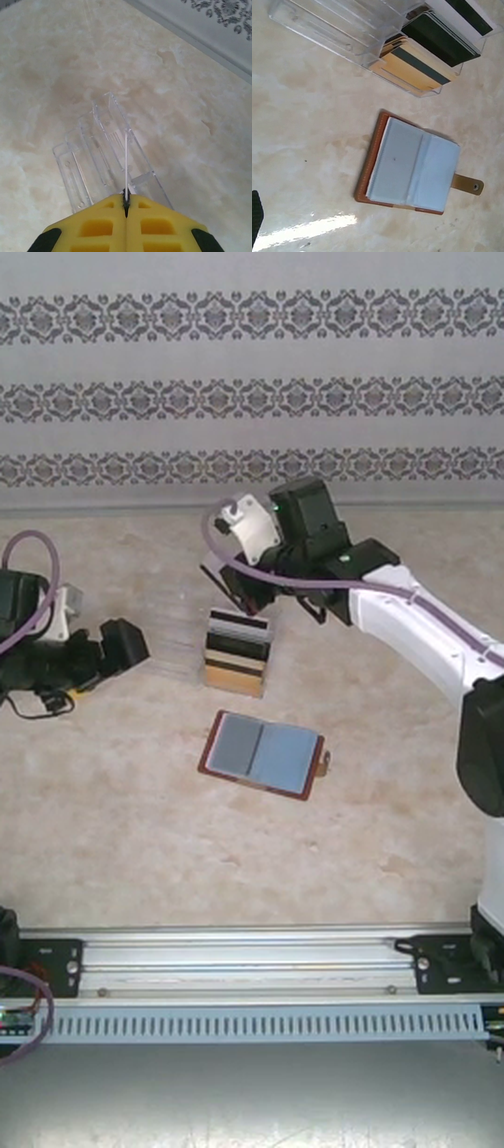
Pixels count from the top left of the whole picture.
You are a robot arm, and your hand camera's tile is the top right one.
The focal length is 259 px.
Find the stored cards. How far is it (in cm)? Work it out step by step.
Position in the image: (432, 44)
Opposite edges: (432, 53), (450, 28)
Apparent span = sqrt((450 - 432)^2 + (53 - 28)^2) = 31 px
Real span ≈ 3.1 cm
Depth = focal length * real span / apparent span = 259 * 3.1 / 31 = 25.9 cm
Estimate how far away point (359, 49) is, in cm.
27.4
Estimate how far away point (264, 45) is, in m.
0.217
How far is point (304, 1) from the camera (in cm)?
23.6
